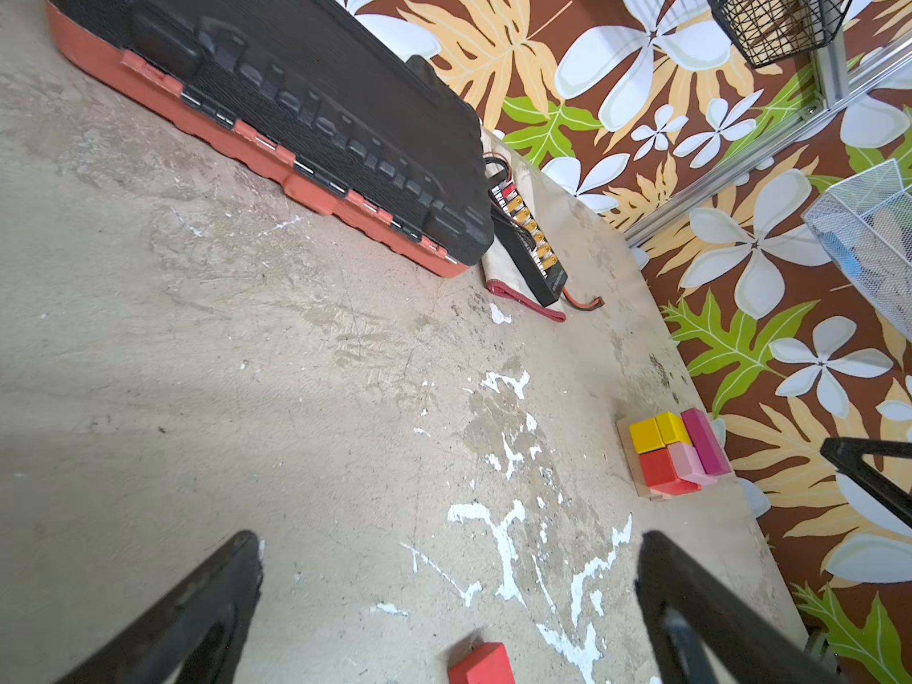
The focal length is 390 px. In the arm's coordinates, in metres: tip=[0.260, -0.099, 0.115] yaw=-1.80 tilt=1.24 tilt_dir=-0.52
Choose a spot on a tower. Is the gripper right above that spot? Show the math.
Tower: at (674, 454)
Where the gripper would land: (280, 605)
Offset right in the image ≈ 0.331 m
Offset up in the image ≈ 0.126 m
Image right, in the arm's axes = (cos(yaw), sin(yaw)) = (cos(-1.80), sin(-1.80)) = (-0.227, -0.974)
Image up, in the arm's axes = (-sin(yaw), cos(yaw)) = (0.974, -0.227)
Move = offset right × image right + offset up × image up = 0.331 × (-0.227, -0.974) + 0.126 × (0.974, -0.227) = (0.048, -0.351) m
Target = tip + move = (0.260, -0.099) + (0.048, -0.351) = (0.308, -0.450) m
Distance to move = √(0.048² + (-0.351)²) = 0.354 m
Lined up (within 0.02 m)? 0.354 ≥ 0.02, so no
